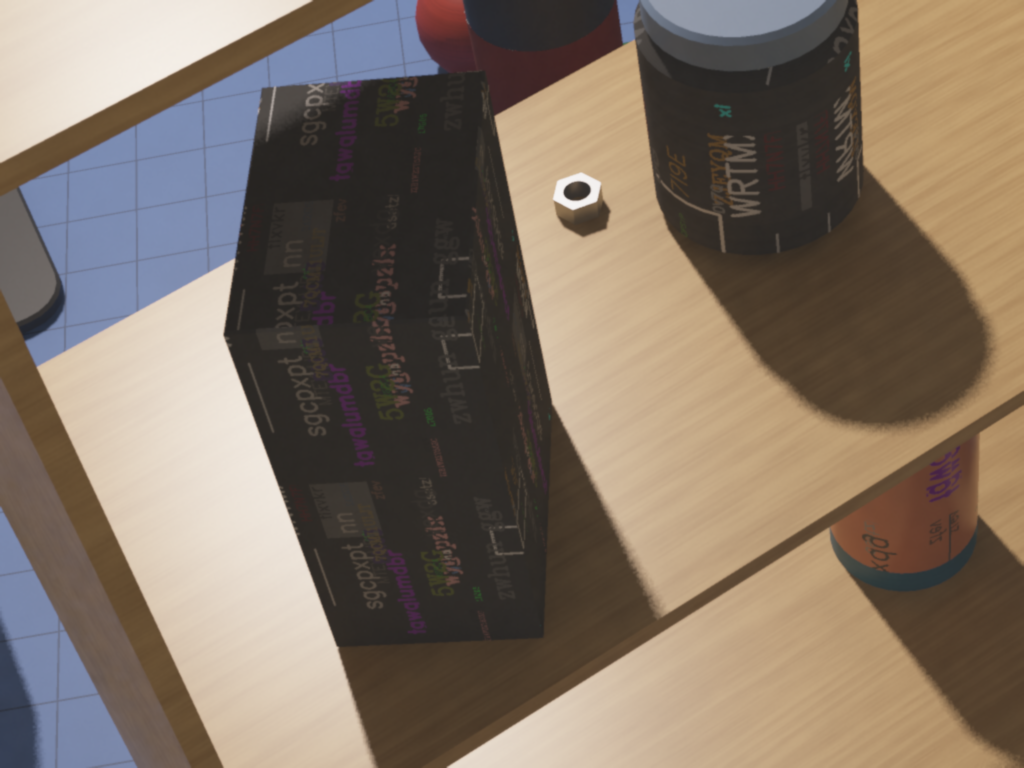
Which of the box at (396, 357) and the nut at (575, 190) is at the greater distance from the camera? Tell me briefly. The nut, it's more distant.
What's the range from the camera to point (600, 593)? Tell me briefly. Approximately 0.735 m.
Let me know the depth of point (506, 392). Tell me briefly. Looks like 0.675 m.
How far from the camera would you say point (427, 49) is? Tell me briefly. Somewhere near 1.316 m.
Give the depth of point (801, 300) relative to the camera. Tell me briefly. It's about 0.802 m away.
please estimate depth for point (976, 506)
Tell me briefly. It's roughly 1.052 m from the lens.
Looking at this photo, what's the depth of point (118, 223)? Tell me briefly. The depth is 1.305 m.
